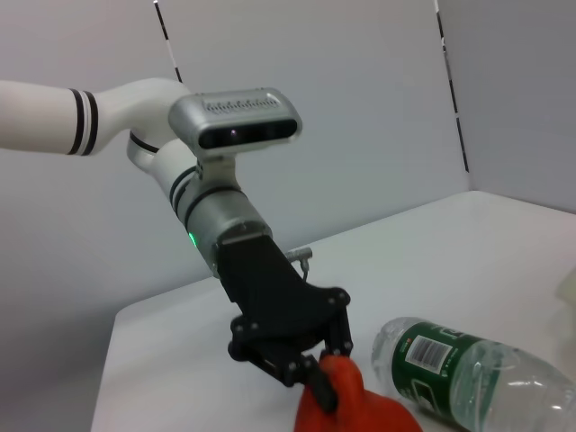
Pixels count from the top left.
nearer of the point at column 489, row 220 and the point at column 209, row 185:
The point at column 209, row 185.
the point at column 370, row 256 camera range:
72.7 cm.
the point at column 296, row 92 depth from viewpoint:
82.0 cm.
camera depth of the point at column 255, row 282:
37.6 cm.
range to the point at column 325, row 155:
84.9 cm.
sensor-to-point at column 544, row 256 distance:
59.4 cm.
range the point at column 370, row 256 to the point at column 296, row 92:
27.6 cm.
